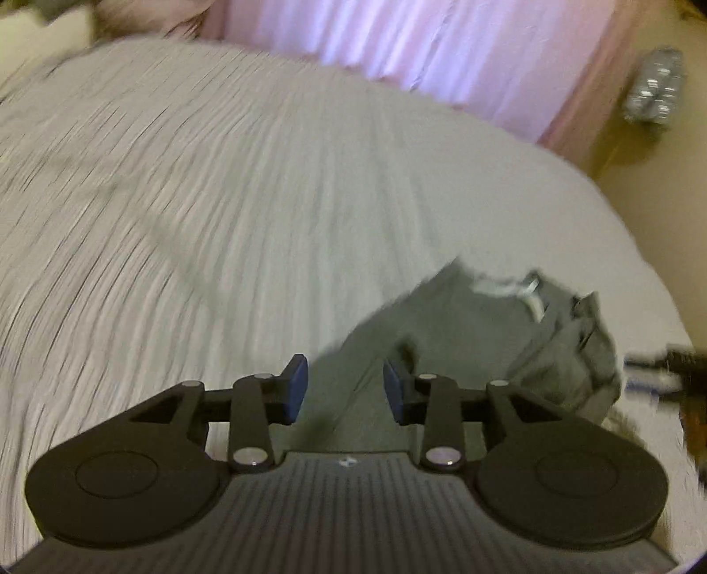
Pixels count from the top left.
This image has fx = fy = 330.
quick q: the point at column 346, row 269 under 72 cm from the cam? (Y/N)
Y
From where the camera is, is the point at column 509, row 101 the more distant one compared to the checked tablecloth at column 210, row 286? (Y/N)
I'd need a view that shows the checked tablecloth, and this one doesn't.
